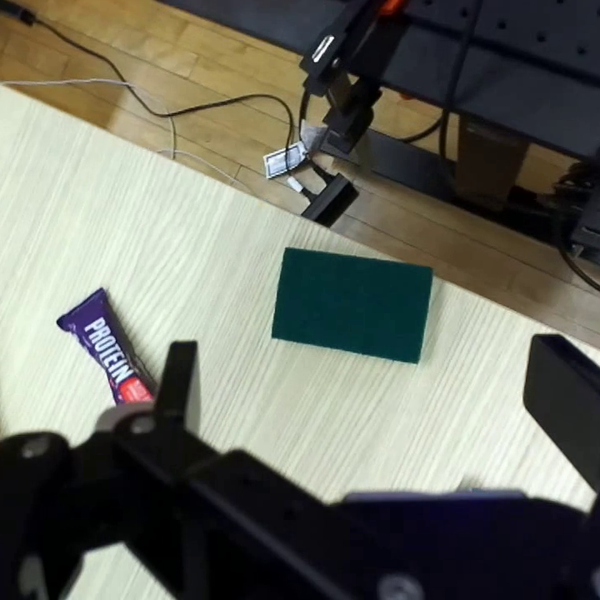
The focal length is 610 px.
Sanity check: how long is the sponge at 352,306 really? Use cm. 11.1 centimeters
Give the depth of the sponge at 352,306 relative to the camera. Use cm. 43.8 centimeters
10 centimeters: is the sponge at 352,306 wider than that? no
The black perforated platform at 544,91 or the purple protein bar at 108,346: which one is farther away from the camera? the purple protein bar
